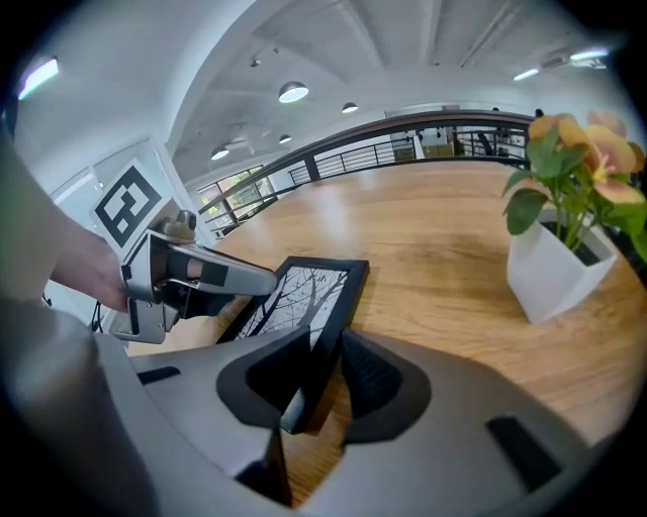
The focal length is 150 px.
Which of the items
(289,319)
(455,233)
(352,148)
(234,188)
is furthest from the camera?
(352,148)

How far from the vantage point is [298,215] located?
1.292ft

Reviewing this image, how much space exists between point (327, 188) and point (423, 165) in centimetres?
41.0

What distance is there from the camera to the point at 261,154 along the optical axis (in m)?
4.640

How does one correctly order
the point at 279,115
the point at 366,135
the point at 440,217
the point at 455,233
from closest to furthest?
the point at 455,233 → the point at 440,217 → the point at 366,135 → the point at 279,115

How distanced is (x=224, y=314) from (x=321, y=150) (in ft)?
3.131

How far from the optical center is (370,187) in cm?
41.5

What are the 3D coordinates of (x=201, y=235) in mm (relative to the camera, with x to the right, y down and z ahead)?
(-1874, -284, 1937)

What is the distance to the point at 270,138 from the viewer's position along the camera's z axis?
438.4cm

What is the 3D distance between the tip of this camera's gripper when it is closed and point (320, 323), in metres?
0.023

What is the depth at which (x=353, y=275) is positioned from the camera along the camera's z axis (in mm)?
153

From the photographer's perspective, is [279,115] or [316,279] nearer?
[316,279]

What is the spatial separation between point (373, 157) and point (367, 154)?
0.228 meters

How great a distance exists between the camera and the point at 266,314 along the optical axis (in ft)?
0.472

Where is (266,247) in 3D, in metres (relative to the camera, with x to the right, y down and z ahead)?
(-0.118, -0.013, 0.293)

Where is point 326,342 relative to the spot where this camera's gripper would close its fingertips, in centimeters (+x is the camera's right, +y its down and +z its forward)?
(0.8, 1.9, 0.7)

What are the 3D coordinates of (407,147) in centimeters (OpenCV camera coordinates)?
(281.4, -364.3, 421.0)

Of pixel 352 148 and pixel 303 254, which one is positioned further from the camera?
pixel 352 148

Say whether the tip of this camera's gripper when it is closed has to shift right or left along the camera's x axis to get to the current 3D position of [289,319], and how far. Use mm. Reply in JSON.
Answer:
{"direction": "left", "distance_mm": 27}

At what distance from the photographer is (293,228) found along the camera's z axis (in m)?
0.327

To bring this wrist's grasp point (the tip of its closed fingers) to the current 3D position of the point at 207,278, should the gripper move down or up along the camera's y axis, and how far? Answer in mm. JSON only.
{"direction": "up", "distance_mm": 33}

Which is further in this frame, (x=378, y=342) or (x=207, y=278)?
(x=207, y=278)

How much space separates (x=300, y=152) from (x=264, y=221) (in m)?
0.662

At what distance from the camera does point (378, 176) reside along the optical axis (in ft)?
1.671

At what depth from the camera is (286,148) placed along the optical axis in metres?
5.285

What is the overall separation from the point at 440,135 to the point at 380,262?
21.512ft

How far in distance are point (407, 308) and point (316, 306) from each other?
0.079 m
